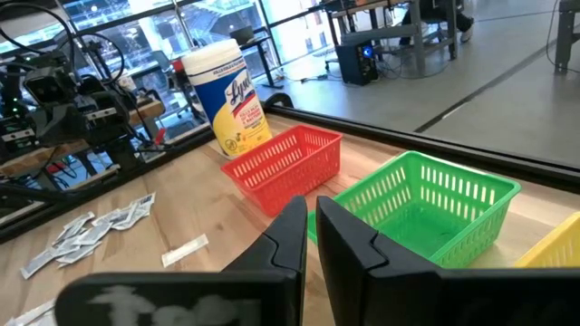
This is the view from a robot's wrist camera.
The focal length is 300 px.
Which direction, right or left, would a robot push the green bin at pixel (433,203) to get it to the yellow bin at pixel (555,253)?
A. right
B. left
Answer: A
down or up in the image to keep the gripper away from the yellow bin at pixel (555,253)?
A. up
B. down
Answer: A
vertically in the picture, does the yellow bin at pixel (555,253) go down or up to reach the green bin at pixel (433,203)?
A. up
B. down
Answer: A
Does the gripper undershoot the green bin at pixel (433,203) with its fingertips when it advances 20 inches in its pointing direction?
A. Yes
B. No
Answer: B
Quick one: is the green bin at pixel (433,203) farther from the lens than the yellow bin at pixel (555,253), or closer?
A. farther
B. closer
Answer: A
